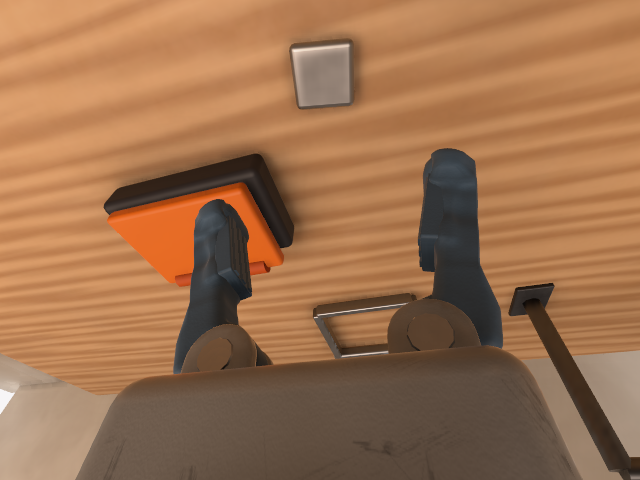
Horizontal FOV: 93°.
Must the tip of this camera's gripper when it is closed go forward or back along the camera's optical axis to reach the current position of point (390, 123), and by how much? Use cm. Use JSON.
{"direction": "forward", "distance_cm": 10.0}

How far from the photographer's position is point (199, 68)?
0.654 feet

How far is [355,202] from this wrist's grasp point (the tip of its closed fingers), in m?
0.157

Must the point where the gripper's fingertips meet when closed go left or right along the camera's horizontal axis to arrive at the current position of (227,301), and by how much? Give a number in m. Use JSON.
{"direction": "left", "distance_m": 0.032}

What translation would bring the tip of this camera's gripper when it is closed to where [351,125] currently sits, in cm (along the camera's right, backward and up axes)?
(2.0, -10.2, 6.7)

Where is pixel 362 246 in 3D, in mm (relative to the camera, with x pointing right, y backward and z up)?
(44, -315, -7)

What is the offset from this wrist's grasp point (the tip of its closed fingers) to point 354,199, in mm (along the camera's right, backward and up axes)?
(28, -150, 19)

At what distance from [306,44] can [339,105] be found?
0.136 ft

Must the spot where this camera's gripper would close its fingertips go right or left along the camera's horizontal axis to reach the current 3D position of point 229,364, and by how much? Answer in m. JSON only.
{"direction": "left", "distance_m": 0.024}

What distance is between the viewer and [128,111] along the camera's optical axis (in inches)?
8.68

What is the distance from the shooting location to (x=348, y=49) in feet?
0.599

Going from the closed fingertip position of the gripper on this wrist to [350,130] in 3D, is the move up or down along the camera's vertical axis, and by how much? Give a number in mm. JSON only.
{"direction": "up", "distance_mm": 65}

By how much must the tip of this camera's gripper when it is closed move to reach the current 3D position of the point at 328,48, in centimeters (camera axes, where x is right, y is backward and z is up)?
(0.2, -6.1, 9.8)

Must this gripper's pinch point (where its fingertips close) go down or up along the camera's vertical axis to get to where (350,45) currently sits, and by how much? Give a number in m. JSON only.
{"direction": "up", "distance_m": 0.099}

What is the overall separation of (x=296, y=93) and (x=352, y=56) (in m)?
0.042

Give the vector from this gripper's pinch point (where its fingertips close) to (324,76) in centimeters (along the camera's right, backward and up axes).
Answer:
(0.0, -7.2, 8.7)

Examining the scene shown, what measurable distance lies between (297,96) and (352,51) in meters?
0.044

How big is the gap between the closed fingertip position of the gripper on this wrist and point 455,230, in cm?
5.4

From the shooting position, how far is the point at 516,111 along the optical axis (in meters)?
0.214

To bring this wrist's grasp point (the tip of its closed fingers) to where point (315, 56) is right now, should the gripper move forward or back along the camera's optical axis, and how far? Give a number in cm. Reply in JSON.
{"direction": "forward", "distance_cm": 6.4}
